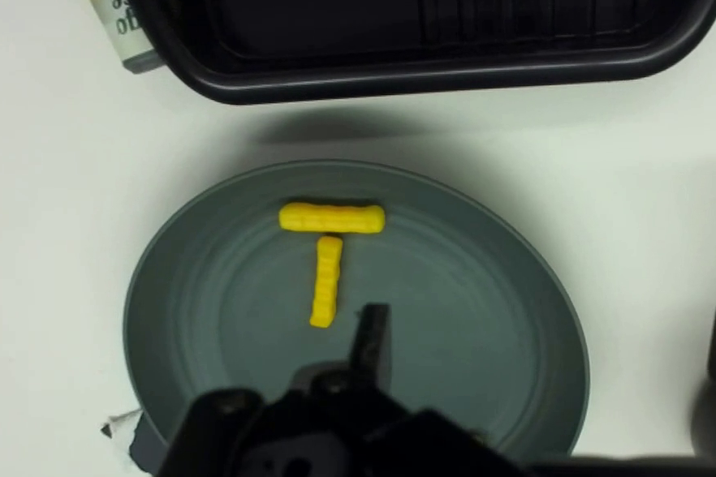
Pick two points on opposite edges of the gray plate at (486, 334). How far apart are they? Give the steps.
Real size ~ 22.9 cm
Edge pixels: (129, 292), (576, 319)
Size in the image = sqrt((576 - 129)**2 + (319 - 292)**2) = 448 px
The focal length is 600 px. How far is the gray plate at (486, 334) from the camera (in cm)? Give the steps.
Distance from the camera = focal length * real size / size in the image = 600 * 22.9 / 448 = 30.7 cm
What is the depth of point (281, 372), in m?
0.359
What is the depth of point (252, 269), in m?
0.327
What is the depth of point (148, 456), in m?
0.401
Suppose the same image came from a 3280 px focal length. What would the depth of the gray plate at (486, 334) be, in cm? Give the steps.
Distance from the camera = focal length * real size / size in the image = 3280 * 22.9 / 448 = 167.7 cm
